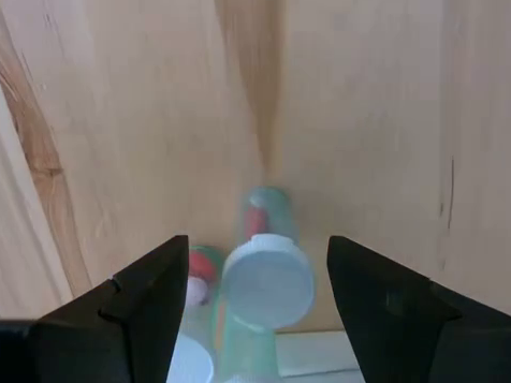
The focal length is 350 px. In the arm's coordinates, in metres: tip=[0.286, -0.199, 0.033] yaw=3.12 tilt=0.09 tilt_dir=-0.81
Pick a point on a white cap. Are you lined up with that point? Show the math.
White cap: pixel (267, 277)
Where the gripper would land: (265, 253)
Error right in the image ≈ 0.000 m
Error up in the image ≈ -0.004 m
Image right, in the arm's axes = (cos(yaw), sin(yaw)) = (cos(3.12), sin(3.12)) = (-1.000, 0.022)
Image up, in the arm's axes = (-sin(yaw), cos(yaw)) = (-0.022, -1.000)
Move = error right * image right + error up * image up = 0.000 * (-1.000, 0.022) + (-0.004) * (-0.022, -1.000) = (0.000, 0.004) m
New position = tip + move = (0.286, -0.199) + (0.000, 0.004) = (0.286, -0.195) m
Length of the move = sqrt(0.000^2 + 0.004^2) = 0.004 m
Lined up (within 0.02 m)? 0.004 < 0.02, so yes
